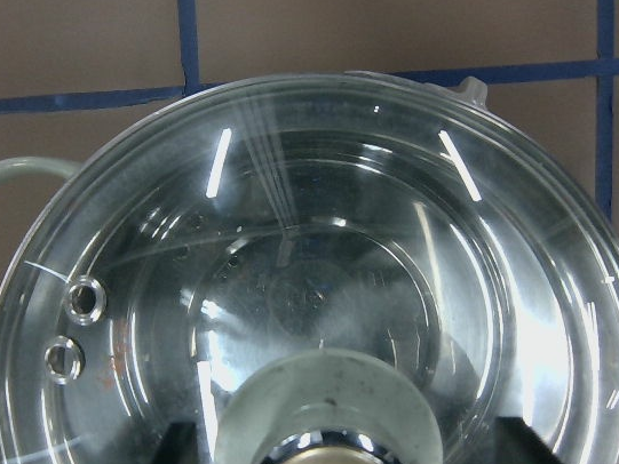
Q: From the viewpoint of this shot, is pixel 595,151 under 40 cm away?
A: yes
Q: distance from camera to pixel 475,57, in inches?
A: 12.2 in
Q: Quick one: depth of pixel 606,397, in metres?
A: 0.194 m
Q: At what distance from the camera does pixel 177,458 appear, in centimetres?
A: 12.0 cm
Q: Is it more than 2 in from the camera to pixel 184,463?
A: yes
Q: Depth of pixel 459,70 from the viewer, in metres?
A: 0.310 m
